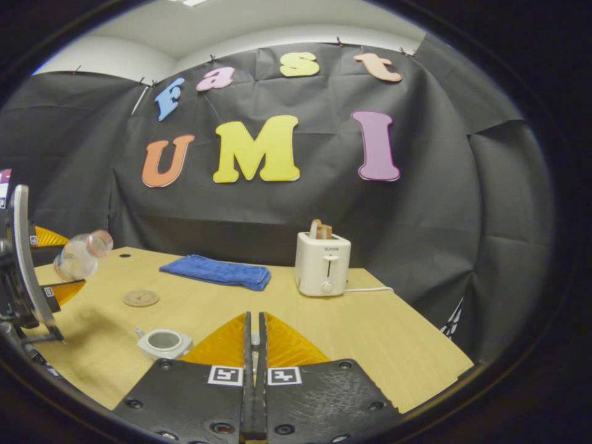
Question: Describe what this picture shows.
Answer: A fisheye view shows robot grippers over a light wooden table with several household items on it, in front of a black curtain decorated with colorful letters.

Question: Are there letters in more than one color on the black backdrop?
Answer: Yes, the letters on the backdrop come in several colors.

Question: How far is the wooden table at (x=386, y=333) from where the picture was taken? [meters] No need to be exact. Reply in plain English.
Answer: Maybe 0.29 m.

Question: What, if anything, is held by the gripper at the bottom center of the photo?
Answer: The gripper at the bottom center is not holding anything.

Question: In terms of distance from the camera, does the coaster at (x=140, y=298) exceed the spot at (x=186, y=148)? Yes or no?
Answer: no

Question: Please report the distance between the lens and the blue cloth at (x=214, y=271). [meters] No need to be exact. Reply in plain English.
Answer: It's roughly 0.56 m from the lens.

